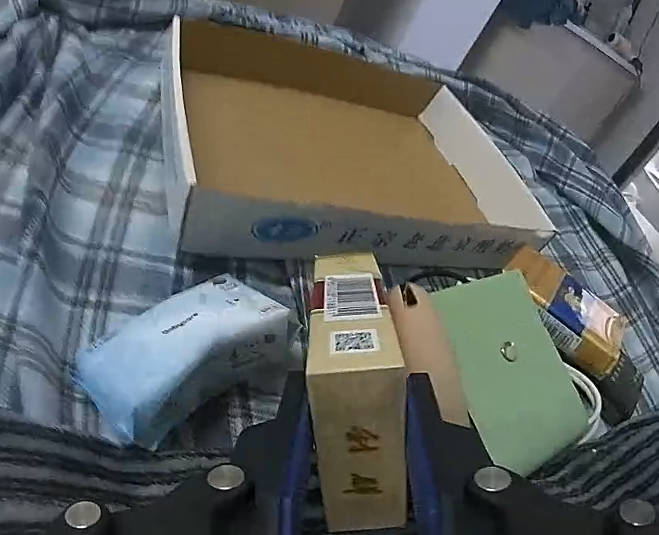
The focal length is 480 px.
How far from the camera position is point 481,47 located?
4.809 ft

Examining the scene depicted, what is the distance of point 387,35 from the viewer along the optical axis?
4.605 feet

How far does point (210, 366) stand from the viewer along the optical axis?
15.6 cm

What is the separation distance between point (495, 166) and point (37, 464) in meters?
0.344

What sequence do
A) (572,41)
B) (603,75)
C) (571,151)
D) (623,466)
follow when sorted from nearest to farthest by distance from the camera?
(623,466) → (571,151) → (572,41) → (603,75)

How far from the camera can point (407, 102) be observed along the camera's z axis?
15.76 inches

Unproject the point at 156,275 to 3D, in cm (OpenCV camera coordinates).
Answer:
(-7.7, 0.4, 20.5)

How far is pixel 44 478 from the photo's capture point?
0.106 m

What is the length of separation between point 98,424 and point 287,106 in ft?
0.863

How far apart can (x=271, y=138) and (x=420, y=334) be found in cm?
20.8

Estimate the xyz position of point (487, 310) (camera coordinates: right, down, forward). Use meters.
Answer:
(0.075, 0.021, 0.219)

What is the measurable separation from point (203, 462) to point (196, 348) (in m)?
0.037

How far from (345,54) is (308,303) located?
8.74 inches

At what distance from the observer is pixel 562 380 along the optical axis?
21.5 cm

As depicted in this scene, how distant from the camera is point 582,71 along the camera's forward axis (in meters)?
1.509

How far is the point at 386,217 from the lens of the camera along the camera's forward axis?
22.4cm

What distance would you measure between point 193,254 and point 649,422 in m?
0.279

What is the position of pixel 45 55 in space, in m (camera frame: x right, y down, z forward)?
(-0.190, -0.138, 0.255)

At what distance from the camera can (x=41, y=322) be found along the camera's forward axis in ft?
0.504

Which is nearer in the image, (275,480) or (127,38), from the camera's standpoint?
(275,480)

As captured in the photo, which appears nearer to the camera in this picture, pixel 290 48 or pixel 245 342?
pixel 245 342

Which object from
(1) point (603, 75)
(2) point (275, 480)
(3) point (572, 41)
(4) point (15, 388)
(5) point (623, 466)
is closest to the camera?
(2) point (275, 480)

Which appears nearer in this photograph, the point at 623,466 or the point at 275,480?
the point at 275,480
